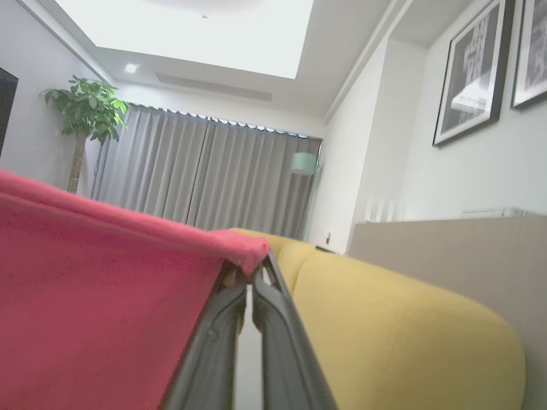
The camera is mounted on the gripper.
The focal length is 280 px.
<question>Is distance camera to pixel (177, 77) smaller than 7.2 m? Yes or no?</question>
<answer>yes</answer>
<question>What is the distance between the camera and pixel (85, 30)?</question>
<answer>2.93 m</answer>
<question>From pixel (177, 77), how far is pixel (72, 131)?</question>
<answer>1.44 m</answer>
